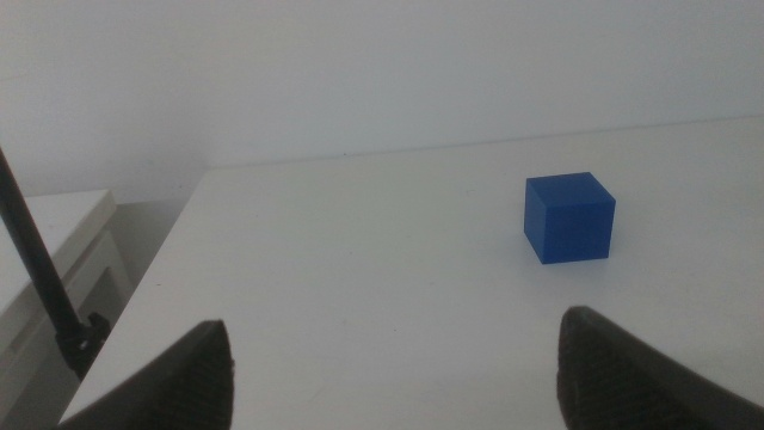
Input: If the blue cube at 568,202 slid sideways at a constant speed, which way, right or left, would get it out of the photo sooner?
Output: right
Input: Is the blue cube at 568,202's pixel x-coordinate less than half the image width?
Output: no
